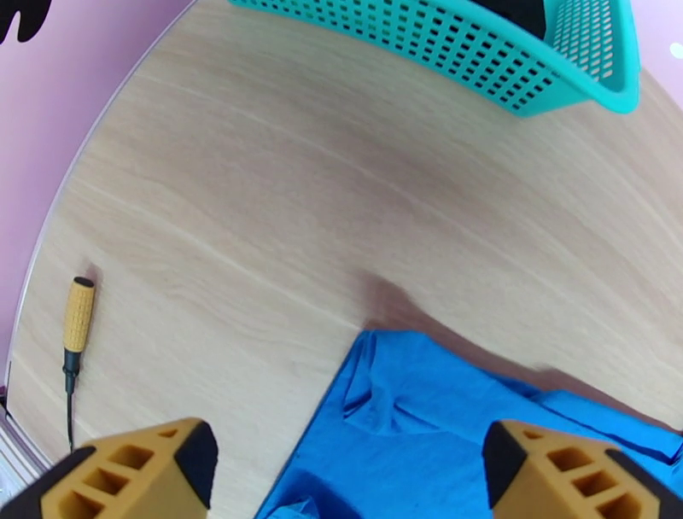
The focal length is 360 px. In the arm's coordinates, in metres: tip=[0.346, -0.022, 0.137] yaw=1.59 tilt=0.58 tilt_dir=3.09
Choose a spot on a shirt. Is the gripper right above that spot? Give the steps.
Shirt: pixel (445, 435)
Spot straight below the gripper: (338, 364)
Error right in the image ≈ 0.072 m
Error up in the image ≈ -0.053 m
Image right, in the arm's axes = (cos(yaw), sin(yaw)) = (cos(1.59), sin(1.59)) = (-0.019, 1.000)
Image up, in the arm's axes = (-sin(yaw), cos(yaw)) = (-1.000, -0.019)
Move = error right * image right + error up * image up = 0.072 * (-0.019, 1.000) + (-0.053) * (-1.000, -0.019) = (0.052, 0.073) m
Goal = tip + move = (0.346, -0.022) + (0.052, 0.073) = (0.398, 0.051) m
Distance to move = sqrt(0.052^2 + 0.073^2) = 0.090 m
Lined up (within 0.02 m)? 0.090 >= 0.02, so no
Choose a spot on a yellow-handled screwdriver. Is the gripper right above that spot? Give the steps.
Yellow-handled screwdriver: pixel (78, 314)
Spot straight below the gripper: (338, 364)
Error right in the image ≈ -0.189 m
Error up in the image ≈ 0.026 m
Image right, in the arm's axes = (cos(yaw), sin(yaw)) = (cos(1.59), sin(1.59)) = (-0.019, 1.000)
Image up, in the arm's axes = (-sin(yaw), cos(yaw)) = (-1.000, -0.019)
Move = error right * image right + error up * image up = -0.189 * (-0.019, 1.000) + 0.026 * (-1.000, -0.019) = (-0.022, -0.189) m
Goal = tip + move = (0.346, -0.022) + (-0.022, -0.189) = (0.324, -0.211) m
Distance to move = sqrt((-0.022)^2 + (-0.189)^2) = 0.190 m
Lined up (within 0.02 m)? 0.190 >= 0.02, so no
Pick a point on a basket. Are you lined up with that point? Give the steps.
Basket: pixel (478, 50)
Spot straight below the gripper: (338, 364)
Error right in the image ≈ 0.085 m
Error up in the image ≈ 0.190 m
Image right, in the arm's axes = (cos(yaw), sin(yaw)) = (cos(1.59), sin(1.59)) = (-0.019, 1.000)
Image up, in the arm's axes = (-sin(yaw), cos(yaw)) = (-1.000, -0.019)
Move = error right * image right + error up * image up = 0.085 * (-0.019, 1.000) + 0.190 * (-1.000, -0.019) = (-0.192, 0.081) m
Goal = tip + move = (0.346, -0.022) + (-0.192, 0.081) = (0.154, 0.059) m
Distance to move = sqrt((-0.192)^2 + 0.081^2) = 0.208 m
Lined up (within 0.02 m)? 0.208 >= 0.02, so no
